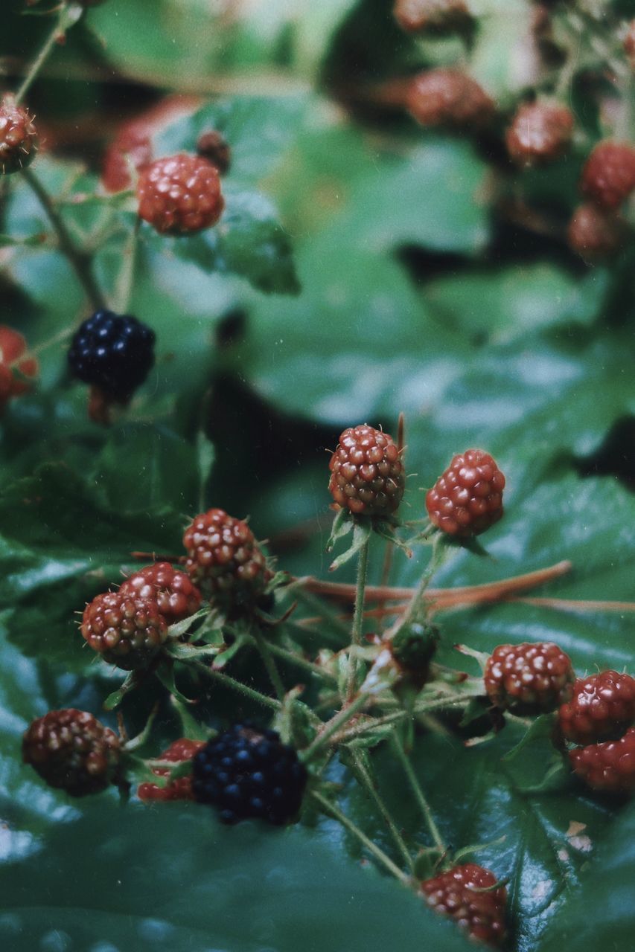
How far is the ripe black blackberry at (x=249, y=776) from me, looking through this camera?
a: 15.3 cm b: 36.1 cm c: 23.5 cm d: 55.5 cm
c
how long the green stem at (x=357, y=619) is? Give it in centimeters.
2.7 cm
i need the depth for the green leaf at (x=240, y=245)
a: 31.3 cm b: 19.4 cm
a
